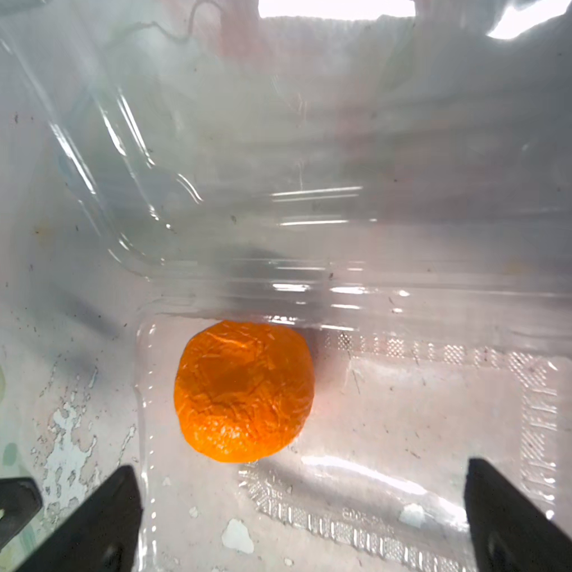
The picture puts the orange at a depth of 13.4 cm.
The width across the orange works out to 5.2 cm.
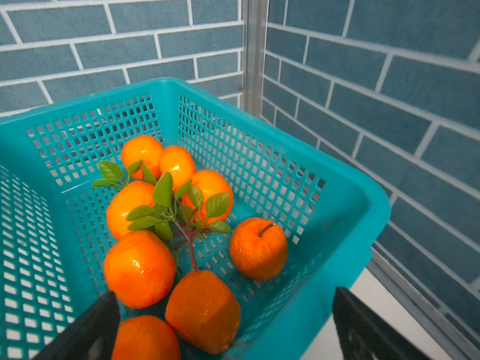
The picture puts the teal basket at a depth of 20.0 cm.
